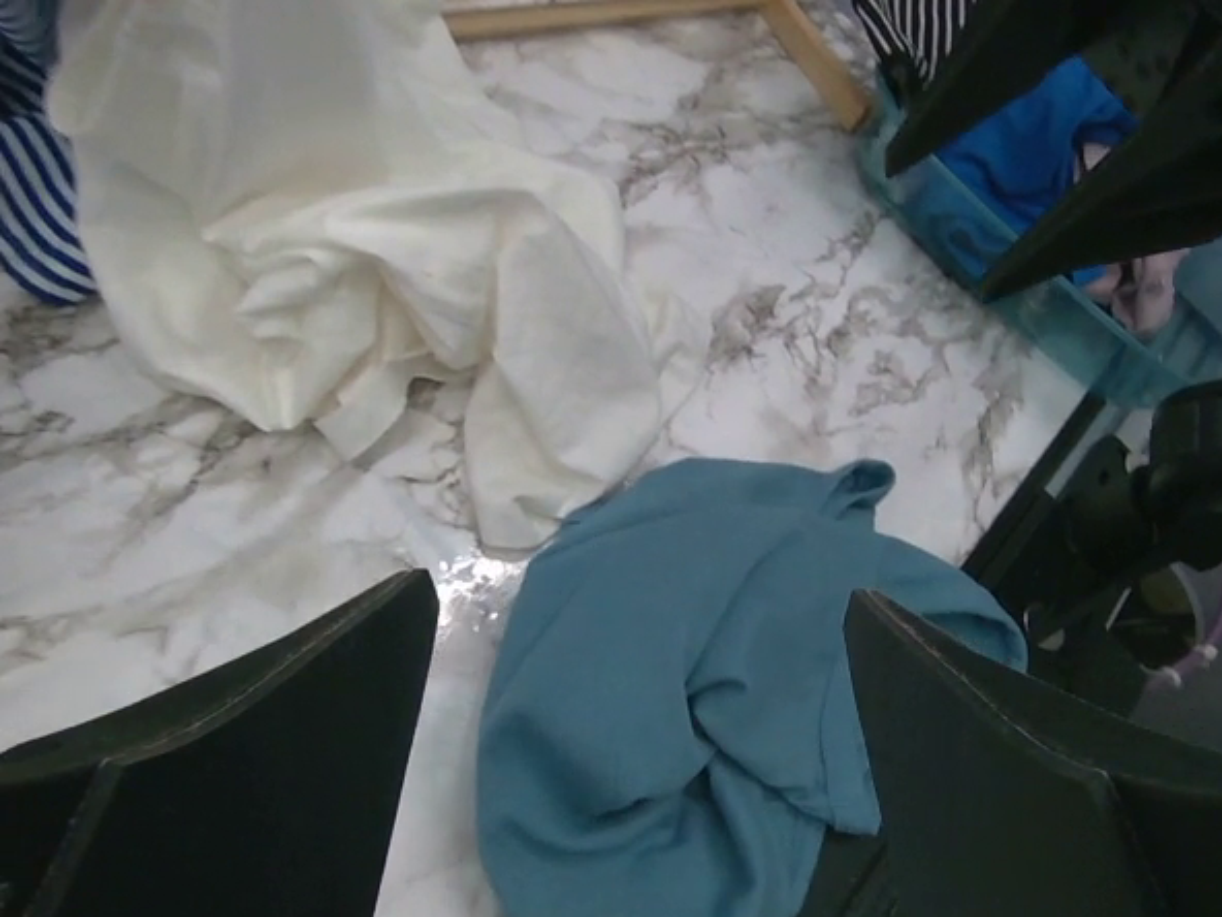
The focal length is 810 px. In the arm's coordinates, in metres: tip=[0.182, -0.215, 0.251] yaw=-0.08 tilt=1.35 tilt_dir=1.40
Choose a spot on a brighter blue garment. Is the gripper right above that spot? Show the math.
Brighter blue garment: at (671, 754)
Where the gripper would land: (455, 778)
Offset right in the picture: about 0.079 m
Offset up in the picture: about 0.006 m
Picture right, in the arm's axes = (cos(yaw), sin(yaw)) = (cos(-0.08), sin(-0.08)) = (0.997, -0.080)
Picture up, in the arm's axes = (-sin(yaw), cos(yaw)) = (0.080, 0.997)
Move = offset right * picture right + offset up * picture up = 0.079 * (0.997, -0.080) + 0.006 * (0.080, 0.997) = (0.079, 0.000) m
Target = tip + move = (0.182, -0.215) + (0.079, 0.000) = (0.261, -0.215) m
Length of the move = sqrt(0.079^2 + 0.000^2) = 0.079 m
Lined up (within 0.02 m)? 0.079 >= 0.02, so no
